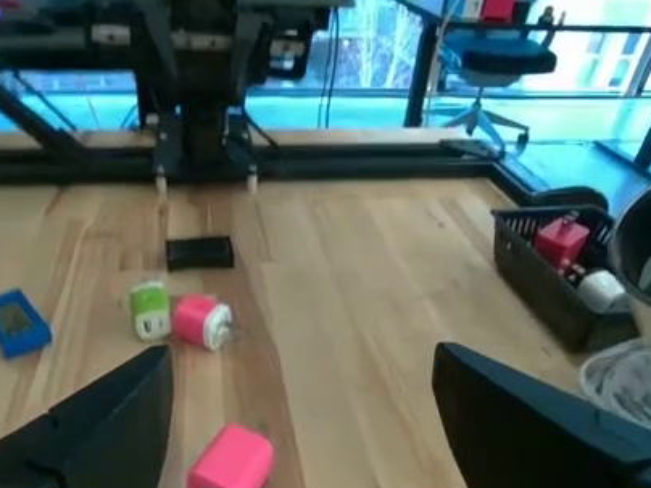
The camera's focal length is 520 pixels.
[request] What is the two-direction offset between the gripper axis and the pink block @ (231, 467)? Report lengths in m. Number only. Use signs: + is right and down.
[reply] [-0.029, 0.136]
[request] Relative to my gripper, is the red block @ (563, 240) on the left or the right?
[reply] right
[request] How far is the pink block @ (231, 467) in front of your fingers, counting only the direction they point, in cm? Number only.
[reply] 12.4
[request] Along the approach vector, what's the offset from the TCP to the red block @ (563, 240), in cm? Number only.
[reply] 32.5
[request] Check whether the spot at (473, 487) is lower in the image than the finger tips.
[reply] yes
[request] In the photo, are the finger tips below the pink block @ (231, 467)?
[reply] no
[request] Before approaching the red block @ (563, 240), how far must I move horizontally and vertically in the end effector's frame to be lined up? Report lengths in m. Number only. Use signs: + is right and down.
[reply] [0.240, 0.072]
